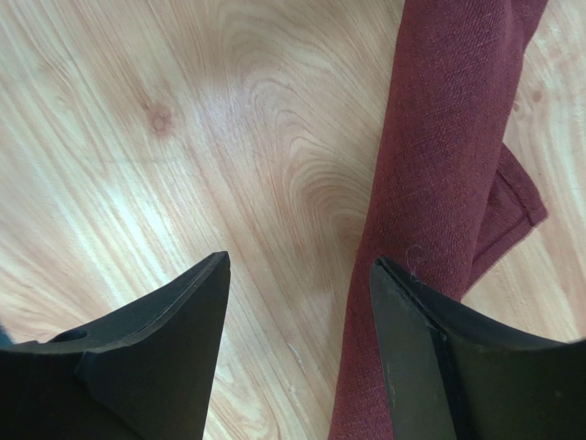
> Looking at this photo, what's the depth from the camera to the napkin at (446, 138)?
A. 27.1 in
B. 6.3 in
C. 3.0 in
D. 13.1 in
B.
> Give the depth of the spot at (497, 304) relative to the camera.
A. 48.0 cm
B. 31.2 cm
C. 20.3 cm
C.
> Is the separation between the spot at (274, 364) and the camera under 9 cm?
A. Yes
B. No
B.
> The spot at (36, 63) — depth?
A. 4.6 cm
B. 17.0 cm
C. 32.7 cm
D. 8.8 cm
B.
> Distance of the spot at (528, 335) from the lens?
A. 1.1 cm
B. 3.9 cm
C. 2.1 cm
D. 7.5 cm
D.
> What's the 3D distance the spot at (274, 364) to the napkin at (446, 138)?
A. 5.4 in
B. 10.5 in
A.
